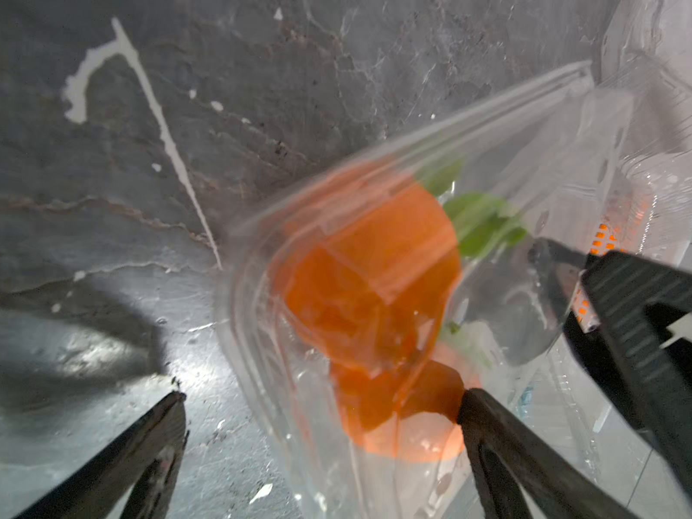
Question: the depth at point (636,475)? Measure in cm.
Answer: 55.8

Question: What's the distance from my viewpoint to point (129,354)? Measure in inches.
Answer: 3.6

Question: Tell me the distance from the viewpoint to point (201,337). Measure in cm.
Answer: 10.6

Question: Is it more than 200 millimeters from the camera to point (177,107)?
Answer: no

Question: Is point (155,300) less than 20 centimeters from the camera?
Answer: yes

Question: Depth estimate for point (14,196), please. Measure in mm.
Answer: 63

